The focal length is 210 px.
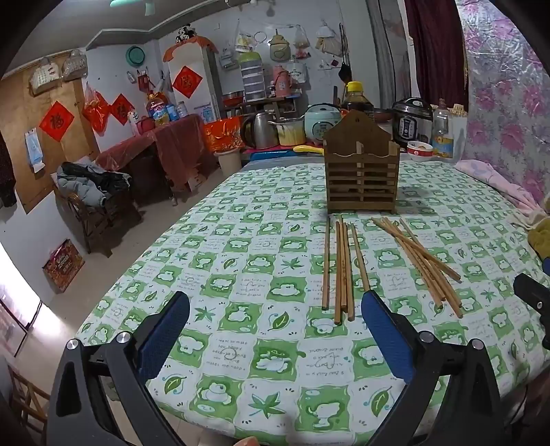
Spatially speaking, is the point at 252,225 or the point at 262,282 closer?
the point at 262,282

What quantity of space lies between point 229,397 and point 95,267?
6.103ft

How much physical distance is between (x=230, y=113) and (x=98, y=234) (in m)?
1.975

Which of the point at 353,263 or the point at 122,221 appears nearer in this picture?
the point at 353,263

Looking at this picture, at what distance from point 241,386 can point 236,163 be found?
2.156 metres

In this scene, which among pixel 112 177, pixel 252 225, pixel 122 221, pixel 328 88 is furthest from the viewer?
pixel 328 88

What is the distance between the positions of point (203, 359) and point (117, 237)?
6.613 ft

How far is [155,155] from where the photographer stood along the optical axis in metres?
1.616

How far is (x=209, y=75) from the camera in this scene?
1.892m

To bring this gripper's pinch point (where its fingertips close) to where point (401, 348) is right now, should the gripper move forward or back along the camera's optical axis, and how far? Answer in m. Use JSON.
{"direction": "back", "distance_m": 0.067}

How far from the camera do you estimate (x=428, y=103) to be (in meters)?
0.816

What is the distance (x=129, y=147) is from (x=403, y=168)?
1.897 metres

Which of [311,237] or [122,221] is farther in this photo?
[122,221]

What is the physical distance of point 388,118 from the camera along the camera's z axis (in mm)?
852

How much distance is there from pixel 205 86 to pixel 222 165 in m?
1.057

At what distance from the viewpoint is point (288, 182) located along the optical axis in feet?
1.915

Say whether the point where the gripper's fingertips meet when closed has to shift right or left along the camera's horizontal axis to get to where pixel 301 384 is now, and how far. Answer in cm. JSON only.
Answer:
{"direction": "right", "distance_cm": 2.2}

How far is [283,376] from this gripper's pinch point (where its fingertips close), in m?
0.096

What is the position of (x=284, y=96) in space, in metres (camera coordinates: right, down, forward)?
(0.088, -1.426, 1.868)

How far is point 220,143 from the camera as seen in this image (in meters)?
2.020

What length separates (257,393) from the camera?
14.4 centimetres

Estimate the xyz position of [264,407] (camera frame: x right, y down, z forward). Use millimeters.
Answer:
(-9, 145, 131)

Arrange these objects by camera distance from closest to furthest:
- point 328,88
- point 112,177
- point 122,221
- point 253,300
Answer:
1. point 253,300
2. point 112,177
3. point 122,221
4. point 328,88

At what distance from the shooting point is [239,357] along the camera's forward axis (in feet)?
0.581

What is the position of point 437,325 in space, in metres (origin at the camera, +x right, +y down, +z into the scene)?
(0.176, 0.101, 0.165)

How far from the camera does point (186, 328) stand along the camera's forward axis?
0.210m

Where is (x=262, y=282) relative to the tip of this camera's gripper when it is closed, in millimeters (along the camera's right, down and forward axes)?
(-18, 29, 137)
